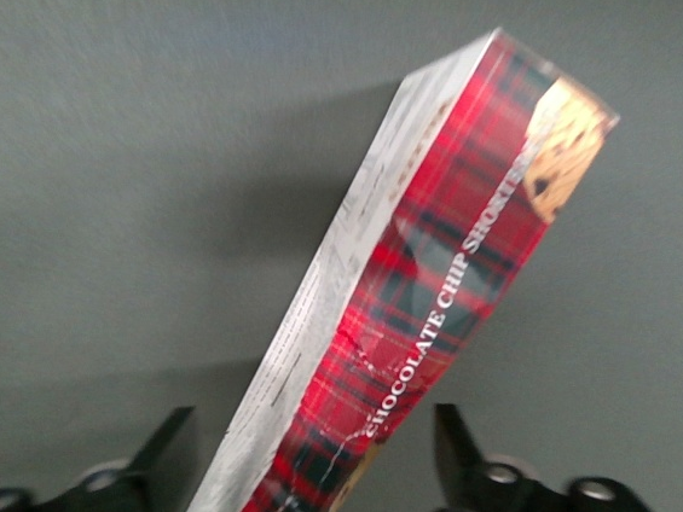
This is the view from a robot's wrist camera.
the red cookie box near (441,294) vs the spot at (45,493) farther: The spot at (45,493).
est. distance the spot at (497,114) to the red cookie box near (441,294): 45 mm.
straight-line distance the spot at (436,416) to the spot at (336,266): 59 mm.
